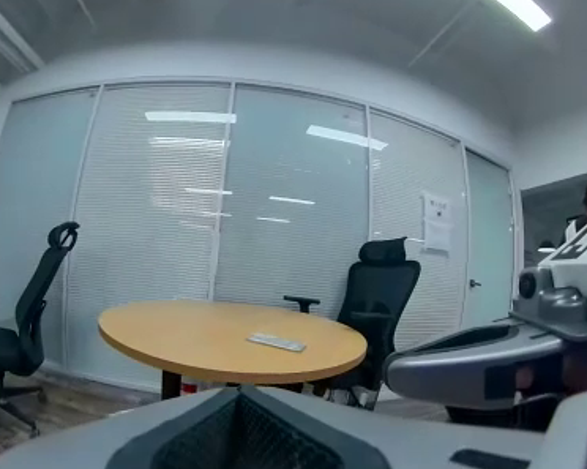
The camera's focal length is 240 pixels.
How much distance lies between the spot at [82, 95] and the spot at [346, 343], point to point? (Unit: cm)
251.6 centimetres
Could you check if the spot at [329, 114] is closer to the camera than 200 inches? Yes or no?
Yes
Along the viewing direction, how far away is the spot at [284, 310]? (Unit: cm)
128.5 centimetres
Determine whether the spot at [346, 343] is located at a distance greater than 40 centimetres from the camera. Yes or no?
Yes
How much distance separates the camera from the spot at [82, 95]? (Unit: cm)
137.3 centimetres
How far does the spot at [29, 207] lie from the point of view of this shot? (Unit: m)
1.147 metres
